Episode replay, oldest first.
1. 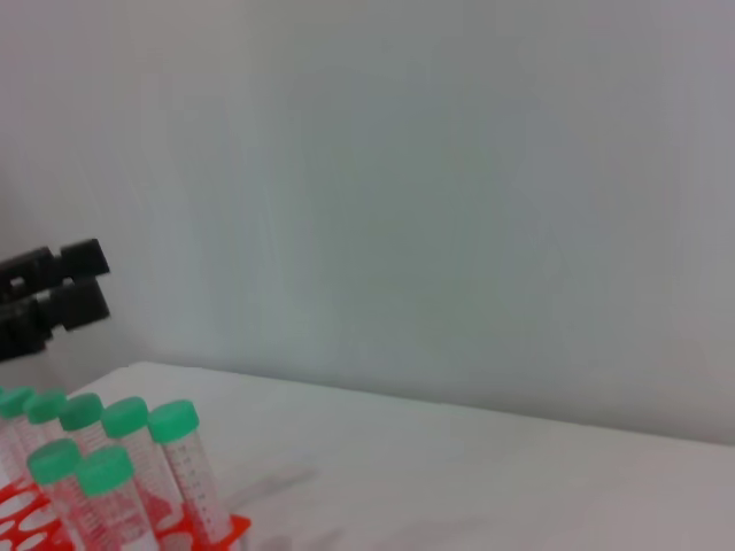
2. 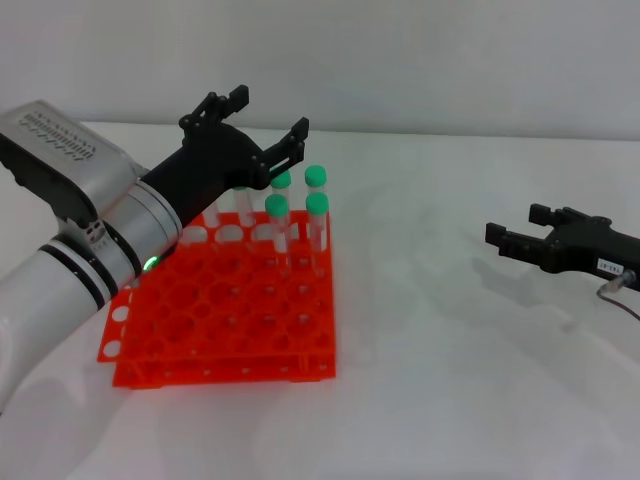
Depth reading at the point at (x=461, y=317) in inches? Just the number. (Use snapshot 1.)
17.6

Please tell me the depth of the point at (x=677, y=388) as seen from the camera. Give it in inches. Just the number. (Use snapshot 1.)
15.0

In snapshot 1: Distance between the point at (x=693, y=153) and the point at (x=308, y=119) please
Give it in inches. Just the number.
9.3

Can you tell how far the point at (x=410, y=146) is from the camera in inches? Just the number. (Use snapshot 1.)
16.5

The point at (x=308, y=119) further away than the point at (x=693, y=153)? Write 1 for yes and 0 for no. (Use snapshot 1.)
1

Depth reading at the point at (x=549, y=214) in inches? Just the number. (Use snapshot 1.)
15.1

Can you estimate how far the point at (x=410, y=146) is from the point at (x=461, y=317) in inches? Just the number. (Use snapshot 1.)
4.5

